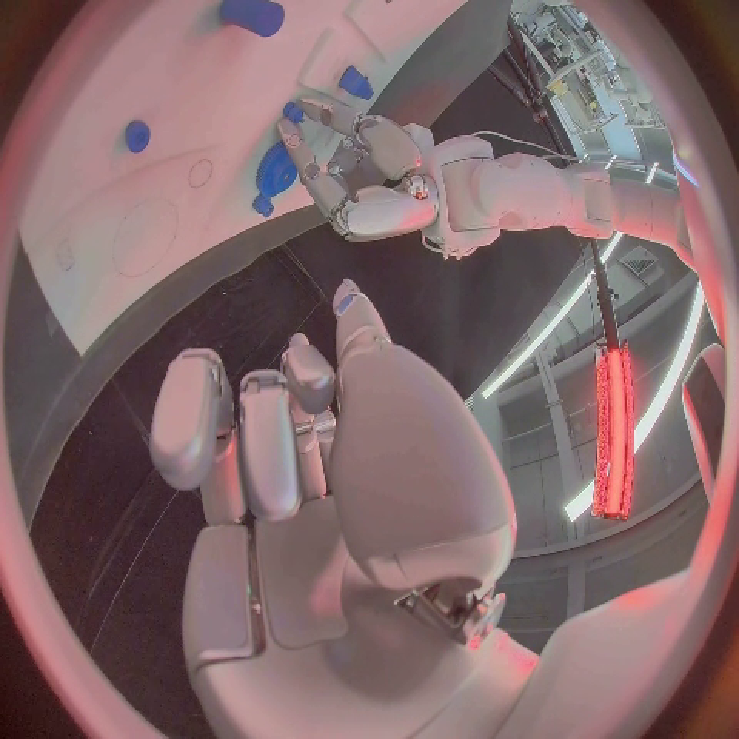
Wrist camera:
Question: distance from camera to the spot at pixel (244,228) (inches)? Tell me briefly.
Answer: It's 9.1 in away.

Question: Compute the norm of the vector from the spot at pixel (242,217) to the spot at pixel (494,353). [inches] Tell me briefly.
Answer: Straight line: 45.4 in.

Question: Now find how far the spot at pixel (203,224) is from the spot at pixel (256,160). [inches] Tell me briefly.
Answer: It's about 3.0 in.

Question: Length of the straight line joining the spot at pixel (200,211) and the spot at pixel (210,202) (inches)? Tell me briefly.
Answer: It's about 0.5 in.

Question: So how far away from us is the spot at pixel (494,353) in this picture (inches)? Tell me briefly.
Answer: The depth is 38.5 in.

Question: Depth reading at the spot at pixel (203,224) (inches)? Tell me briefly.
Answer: That's 6.4 in.

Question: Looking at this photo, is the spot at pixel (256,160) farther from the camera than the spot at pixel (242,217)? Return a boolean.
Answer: False

